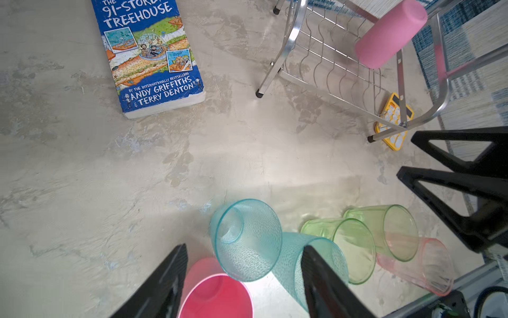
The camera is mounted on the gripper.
Prompt: If the gripper's fingertips can go 14 centimetres, is the book close enough to reach in a straight line?
Response: No

Prompt: To place the teal cup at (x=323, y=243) at the book, which direction across the image would it travel, left or right?
Response: Left

Prompt: To reach the teal cup in this image, which way should the book go vertically?
Response: Down

